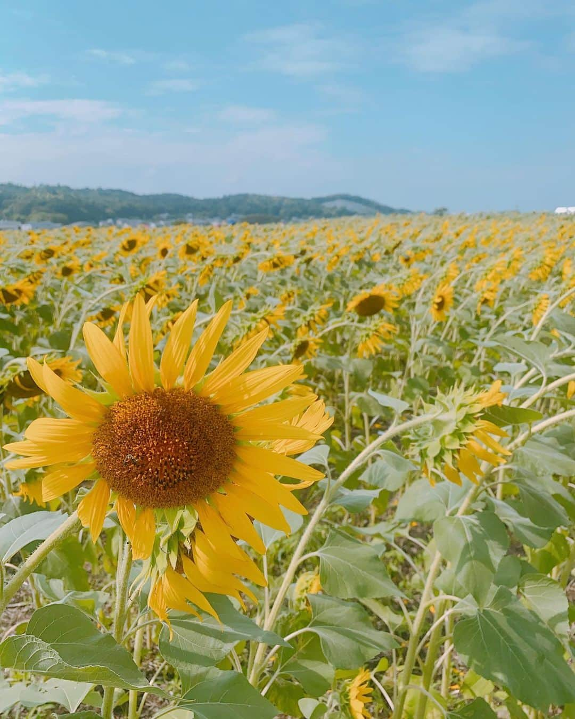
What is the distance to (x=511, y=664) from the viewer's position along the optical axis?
48.8 inches

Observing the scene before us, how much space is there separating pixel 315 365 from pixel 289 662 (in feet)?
6.73

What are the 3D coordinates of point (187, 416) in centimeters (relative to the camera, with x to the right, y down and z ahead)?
(-15, 8, 86)

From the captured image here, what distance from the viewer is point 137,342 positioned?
0.85m

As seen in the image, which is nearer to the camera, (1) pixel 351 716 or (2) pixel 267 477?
(2) pixel 267 477

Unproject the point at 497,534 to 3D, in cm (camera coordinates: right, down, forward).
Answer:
(45, 38, 124)

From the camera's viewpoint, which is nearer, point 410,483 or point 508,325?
point 410,483

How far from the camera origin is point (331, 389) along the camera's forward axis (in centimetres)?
436

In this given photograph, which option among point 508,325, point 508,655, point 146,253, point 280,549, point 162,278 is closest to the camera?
point 508,655

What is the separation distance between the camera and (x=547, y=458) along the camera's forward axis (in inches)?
56.3

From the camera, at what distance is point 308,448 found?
3.20 ft

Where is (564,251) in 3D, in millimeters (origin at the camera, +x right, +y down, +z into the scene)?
(3764, -1474, 7871)

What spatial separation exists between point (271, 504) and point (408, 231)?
11.5 meters

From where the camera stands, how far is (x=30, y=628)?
79 cm

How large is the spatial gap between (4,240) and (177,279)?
481 centimetres

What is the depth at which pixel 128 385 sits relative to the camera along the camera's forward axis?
0.88m

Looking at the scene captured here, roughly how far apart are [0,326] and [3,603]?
2938 mm

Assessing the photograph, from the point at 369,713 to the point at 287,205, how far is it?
43.0 m

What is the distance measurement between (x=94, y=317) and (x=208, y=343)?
9.90ft

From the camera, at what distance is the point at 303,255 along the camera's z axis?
6.17 meters

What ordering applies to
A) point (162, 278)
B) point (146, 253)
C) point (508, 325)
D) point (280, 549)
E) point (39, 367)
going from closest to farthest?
point (39, 367) → point (280, 549) → point (162, 278) → point (508, 325) → point (146, 253)

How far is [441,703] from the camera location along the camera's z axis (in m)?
1.69

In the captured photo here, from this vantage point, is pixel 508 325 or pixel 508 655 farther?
pixel 508 325
